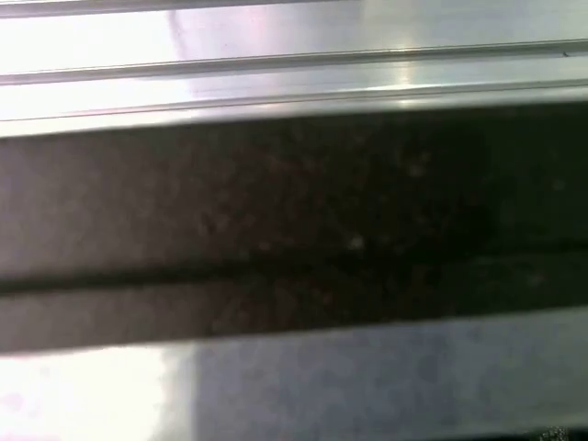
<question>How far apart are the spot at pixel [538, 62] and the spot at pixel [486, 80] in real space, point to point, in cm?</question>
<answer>~3.3 cm.</answer>
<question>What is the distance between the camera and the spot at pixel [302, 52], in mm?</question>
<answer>~194 mm.</answer>
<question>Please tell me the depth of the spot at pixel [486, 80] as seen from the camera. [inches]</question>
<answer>~7.7 in.</answer>
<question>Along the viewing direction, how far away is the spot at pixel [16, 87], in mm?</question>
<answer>~188 mm.</answer>
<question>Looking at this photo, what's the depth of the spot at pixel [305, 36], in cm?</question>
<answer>~19.5 cm.</answer>
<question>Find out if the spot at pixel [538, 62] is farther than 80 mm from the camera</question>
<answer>Yes.</answer>
